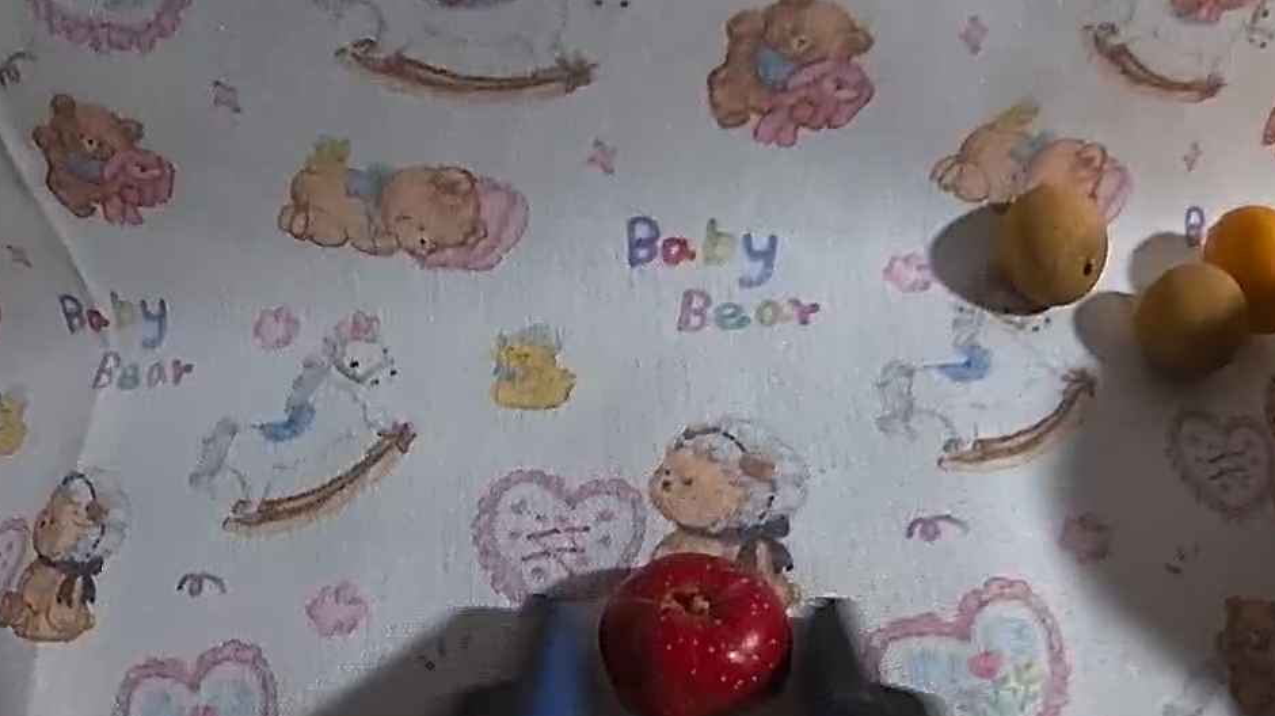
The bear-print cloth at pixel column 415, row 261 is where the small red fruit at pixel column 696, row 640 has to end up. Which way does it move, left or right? left
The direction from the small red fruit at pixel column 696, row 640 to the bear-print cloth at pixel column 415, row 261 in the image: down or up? up
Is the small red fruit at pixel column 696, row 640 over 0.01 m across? yep
